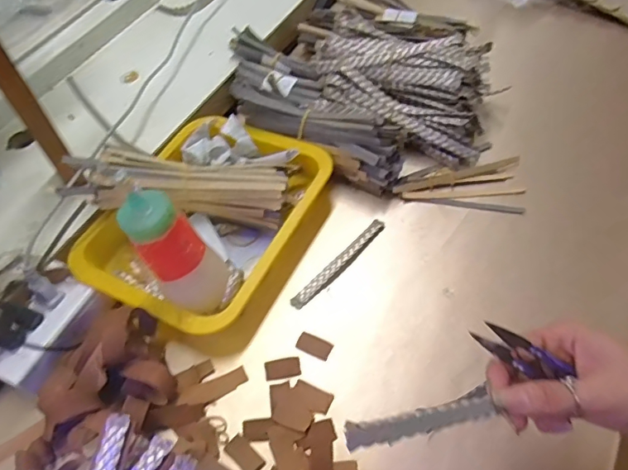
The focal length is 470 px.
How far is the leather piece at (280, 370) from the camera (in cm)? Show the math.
Edges: (264, 371), (300, 365)
Physical size ≈ 3.4 cm
Size in pixels = sqrt((300 - 264)^2 + (371 - 365)^2) = 36 px
Distance = focal length * physical size / size in pixels = 470 * 3.4 / 36 = 44.4 cm
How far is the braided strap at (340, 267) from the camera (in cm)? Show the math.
Edges: (293, 307), (383, 222)
Physical size ≈ 13.1 cm
Size in pixels = sqrt((383 - 293)^2 + (307 - 222)^2) = 124 px
Distance = focal length * physical size / size in pixels = 470 * 13.1 / 124 = 49.7 cm
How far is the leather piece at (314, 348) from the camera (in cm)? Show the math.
Edges: (298, 338), (330, 353)
Physical size ≈ 3.4 cm
Size in pixels = sqrt((330 - 298)^2 + (353 - 338)^2) = 35 px
Distance = focal length * physical size / size in pixels = 470 * 3.4 / 35 = 45.7 cm
